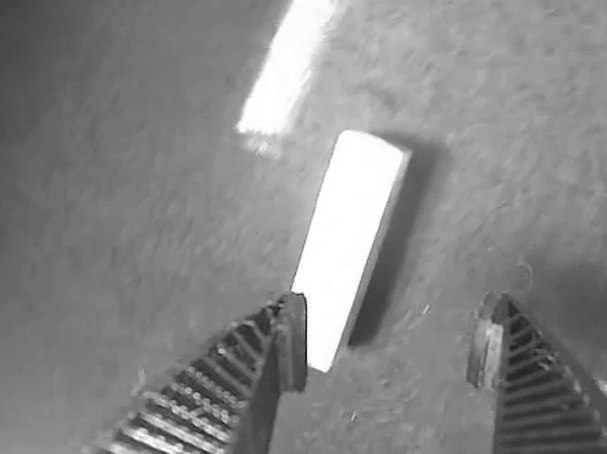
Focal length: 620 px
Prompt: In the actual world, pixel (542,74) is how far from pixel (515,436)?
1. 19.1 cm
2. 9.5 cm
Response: 2. 9.5 cm

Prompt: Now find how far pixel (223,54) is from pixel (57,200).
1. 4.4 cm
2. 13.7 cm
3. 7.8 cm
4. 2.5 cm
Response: 3. 7.8 cm

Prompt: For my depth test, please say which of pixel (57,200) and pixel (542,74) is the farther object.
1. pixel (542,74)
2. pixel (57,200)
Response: 2. pixel (57,200)

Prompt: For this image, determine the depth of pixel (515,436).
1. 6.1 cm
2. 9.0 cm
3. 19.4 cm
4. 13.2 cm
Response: 2. 9.0 cm

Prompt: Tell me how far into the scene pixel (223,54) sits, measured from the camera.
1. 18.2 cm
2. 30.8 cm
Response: 1. 18.2 cm

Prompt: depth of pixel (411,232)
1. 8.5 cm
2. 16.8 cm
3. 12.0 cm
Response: 2. 16.8 cm

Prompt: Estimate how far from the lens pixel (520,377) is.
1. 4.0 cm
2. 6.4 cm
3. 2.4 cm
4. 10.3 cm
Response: 4. 10.3 cm

